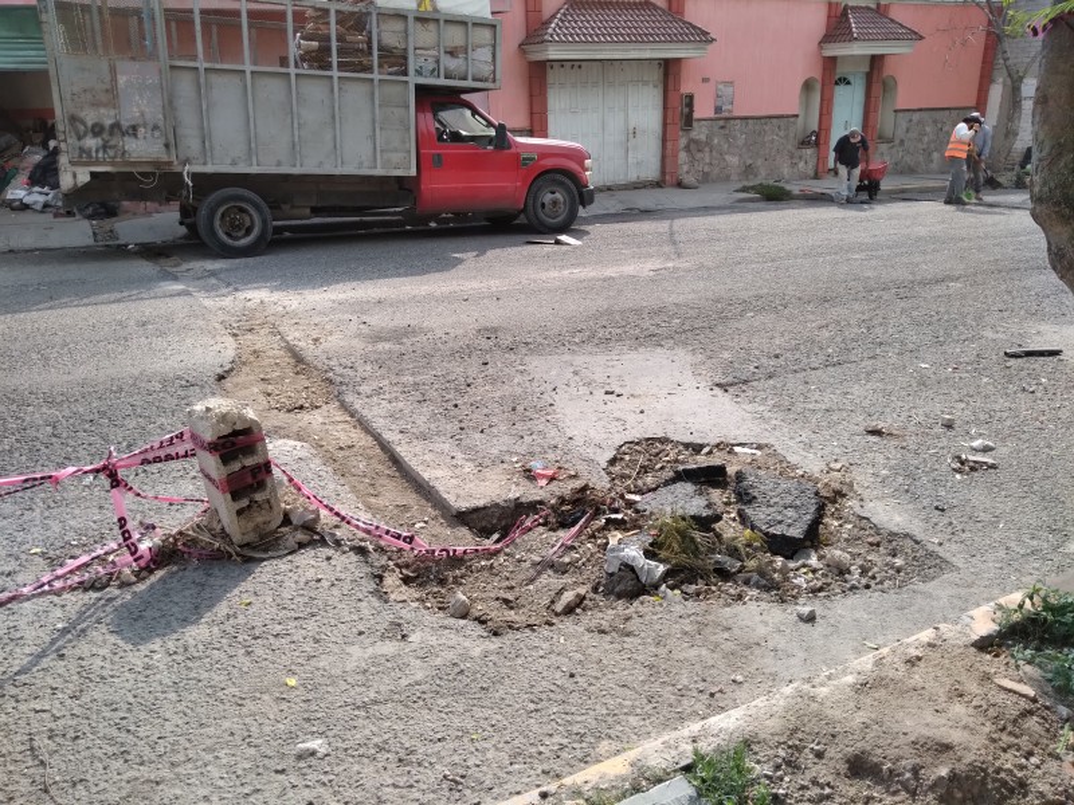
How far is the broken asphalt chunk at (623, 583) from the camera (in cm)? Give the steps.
Endpoints: (601, 586), (644, 586)
Actual span ≈ 18.5 cm
Span in the image = 644 − 601 = 43 px
Focal length ≈ 930 px
Distance = focal length × actual span ÷ span in the image = 930 × 18.5 ÷ 43 = 400.1 cm
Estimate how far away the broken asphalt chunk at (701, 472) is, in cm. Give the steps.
Endpoints: (676, 475), (727, 471)
Actual span ≈ 27.4 cm
Span in the image = √((727 − 676)² + (475 − 471)²) = 51 px
Distance = focal length × actual span ÷ span in the image = 930 × 27.4 ÷ 51 = 499.6 cm
